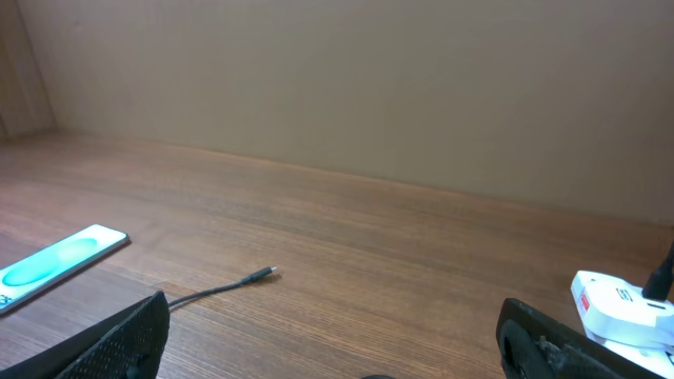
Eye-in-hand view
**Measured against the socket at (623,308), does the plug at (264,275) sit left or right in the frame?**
left

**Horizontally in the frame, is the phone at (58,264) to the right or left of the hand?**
left

